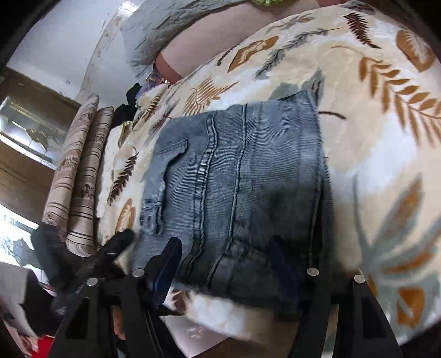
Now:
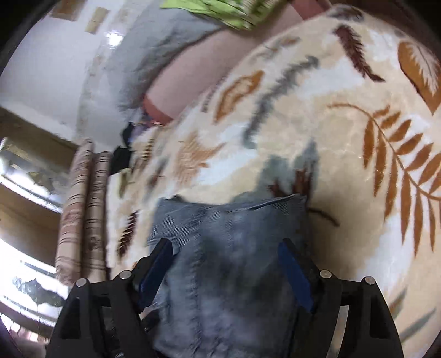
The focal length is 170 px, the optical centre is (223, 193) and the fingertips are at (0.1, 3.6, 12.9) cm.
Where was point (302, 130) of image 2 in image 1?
[310, 66]
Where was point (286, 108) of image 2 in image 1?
[297, 54]
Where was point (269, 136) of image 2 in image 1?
[281, 71]
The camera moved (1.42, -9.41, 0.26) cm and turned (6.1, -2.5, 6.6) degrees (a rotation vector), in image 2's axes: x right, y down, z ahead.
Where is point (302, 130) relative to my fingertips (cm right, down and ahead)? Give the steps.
In image 1: (310, 66)
Lens distortion: too large to triangulate
Depth by eye ~ 16.3 cm
Right of the camera ~ 8.7 cm
Down from the camera ~ -6.9 cm
Offset = (right, down, depth) - fingertips = (8.7, -6.9, 16.3) - (0.1, 3.6, 12.9) = (8.6, -10.5, 3.4) cm
Between the fingers? no
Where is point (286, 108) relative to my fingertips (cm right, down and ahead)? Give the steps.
In image 1: (297, 54)
Lens distortion: too large to triangulate
Depth by eye ~ 19.3 cm
Right of the camera ~ 8.3 cm
Down from the camera ~ -11.3 cm
Offset = (right, down, depth) - fingertips = (8.3, -11.3, 19.3) - (0.1, 3.6, 12.9) = (8.2, -14.9, 6.4) cm
Between the fingers? no
